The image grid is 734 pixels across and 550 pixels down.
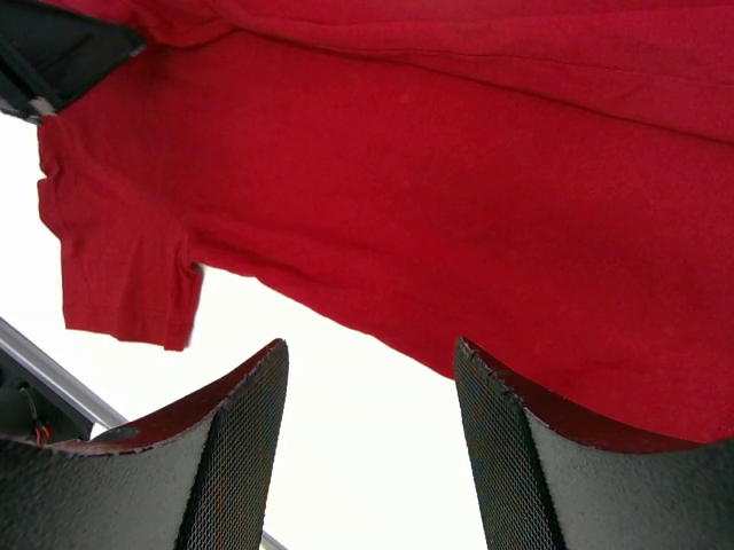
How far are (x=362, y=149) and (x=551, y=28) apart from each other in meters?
0.13

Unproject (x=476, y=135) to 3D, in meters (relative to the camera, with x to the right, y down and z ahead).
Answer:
(0.059, -0.087, 0.266)

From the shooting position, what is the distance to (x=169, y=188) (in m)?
0.37

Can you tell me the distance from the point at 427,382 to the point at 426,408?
0.064 ft

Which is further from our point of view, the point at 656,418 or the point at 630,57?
the point at 656,418

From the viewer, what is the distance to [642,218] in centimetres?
23.8

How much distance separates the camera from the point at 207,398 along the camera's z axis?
3.68 inches

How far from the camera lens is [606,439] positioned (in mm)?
64

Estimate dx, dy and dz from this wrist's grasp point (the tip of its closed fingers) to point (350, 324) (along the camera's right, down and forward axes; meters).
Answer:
(-0.017, 0.012, 0.171)

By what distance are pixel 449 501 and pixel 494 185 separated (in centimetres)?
21.8

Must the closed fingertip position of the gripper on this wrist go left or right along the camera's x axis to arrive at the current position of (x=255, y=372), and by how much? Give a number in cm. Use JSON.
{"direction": "left", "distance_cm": 2.8}

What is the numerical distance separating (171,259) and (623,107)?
0.34m

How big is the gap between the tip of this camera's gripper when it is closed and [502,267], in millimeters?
148

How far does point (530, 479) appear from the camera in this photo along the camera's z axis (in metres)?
0.07

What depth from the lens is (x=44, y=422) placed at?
0.48 metres

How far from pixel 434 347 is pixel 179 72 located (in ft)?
0.94

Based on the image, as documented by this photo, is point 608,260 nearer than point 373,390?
Yes

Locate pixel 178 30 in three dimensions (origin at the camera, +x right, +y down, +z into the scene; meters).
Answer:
(-0.151, -0.192, 0.339)

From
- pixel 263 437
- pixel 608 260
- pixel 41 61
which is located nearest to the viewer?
pixel 263 437

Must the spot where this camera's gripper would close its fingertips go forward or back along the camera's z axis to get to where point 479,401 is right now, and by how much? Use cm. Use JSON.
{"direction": "back", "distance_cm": 3.9}

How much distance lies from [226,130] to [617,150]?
266mm

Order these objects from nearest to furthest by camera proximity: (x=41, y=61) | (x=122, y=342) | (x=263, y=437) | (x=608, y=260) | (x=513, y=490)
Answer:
(x=513, y=490), (x=263, y=437), (x=608, y=260), (x=41, y=61), (x=122, y=342)

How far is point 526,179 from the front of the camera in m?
0.26

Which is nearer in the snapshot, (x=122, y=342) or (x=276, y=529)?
(x=276, y=529)

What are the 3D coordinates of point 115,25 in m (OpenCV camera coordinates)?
(-0.178, -0.175, 0.303)

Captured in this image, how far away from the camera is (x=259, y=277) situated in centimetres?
33.9

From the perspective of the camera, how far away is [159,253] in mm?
383
